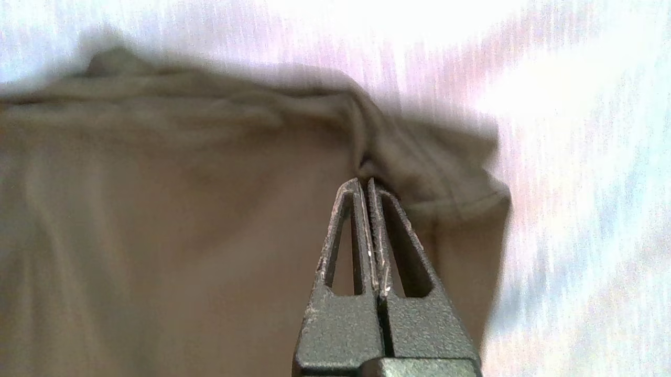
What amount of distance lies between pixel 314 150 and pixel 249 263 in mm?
59

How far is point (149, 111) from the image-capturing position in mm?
153

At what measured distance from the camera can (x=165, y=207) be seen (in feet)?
0.53

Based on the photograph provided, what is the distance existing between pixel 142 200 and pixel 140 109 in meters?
0.04

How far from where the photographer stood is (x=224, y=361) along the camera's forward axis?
159 mm

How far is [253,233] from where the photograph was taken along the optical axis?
15.4 cm

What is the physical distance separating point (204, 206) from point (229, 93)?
2.10 inches

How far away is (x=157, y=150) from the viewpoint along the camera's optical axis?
0.16m

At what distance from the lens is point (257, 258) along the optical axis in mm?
153

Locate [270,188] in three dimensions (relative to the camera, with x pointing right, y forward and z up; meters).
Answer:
(-0.030, 0.152, 0.000)

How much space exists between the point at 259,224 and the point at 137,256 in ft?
0.22

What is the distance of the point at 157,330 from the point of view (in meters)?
0.16

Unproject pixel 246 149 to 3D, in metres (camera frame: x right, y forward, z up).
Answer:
(-0.041, 0.151, 0.018)

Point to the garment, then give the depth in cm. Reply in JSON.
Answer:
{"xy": [183, 209], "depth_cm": 16.1}

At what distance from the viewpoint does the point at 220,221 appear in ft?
0.52

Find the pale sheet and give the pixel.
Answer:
(576, 157)
